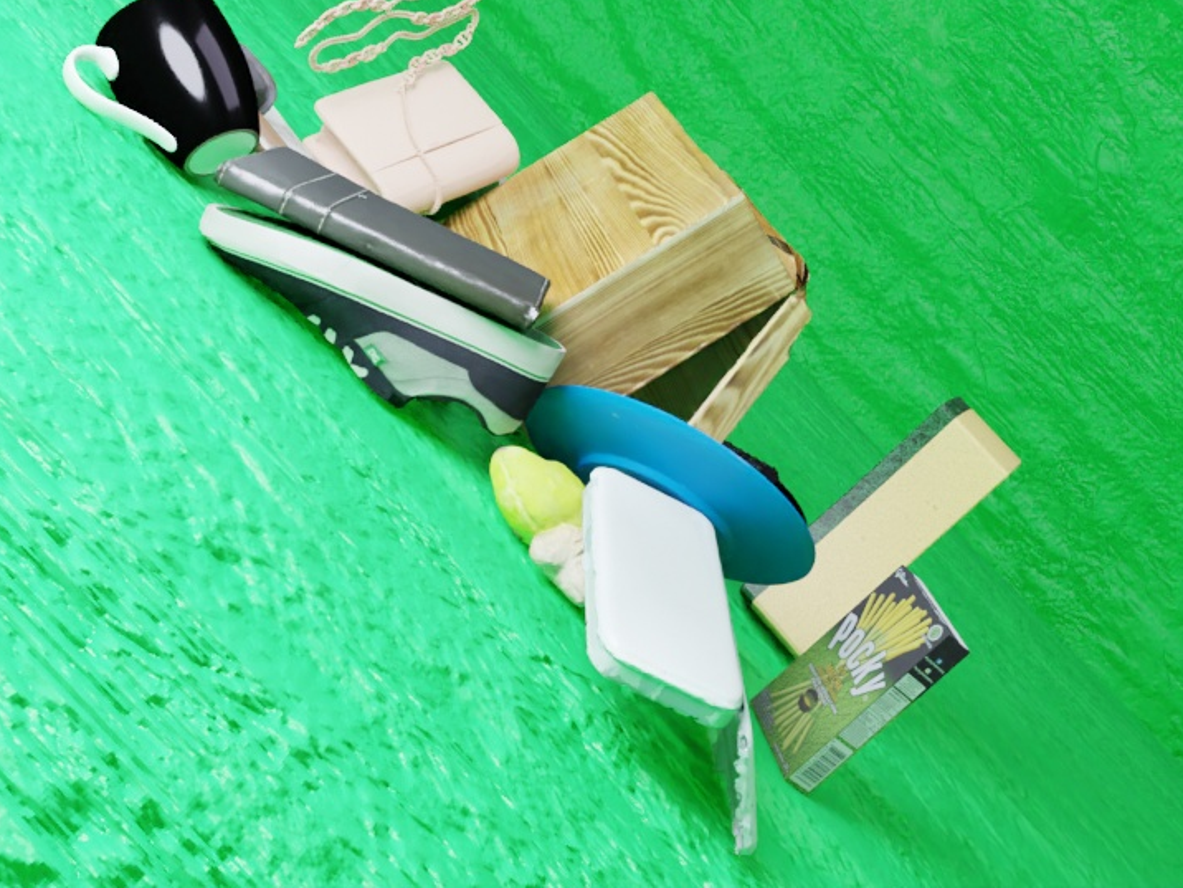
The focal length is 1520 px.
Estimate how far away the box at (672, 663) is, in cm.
89.3
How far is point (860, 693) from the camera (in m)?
1.024
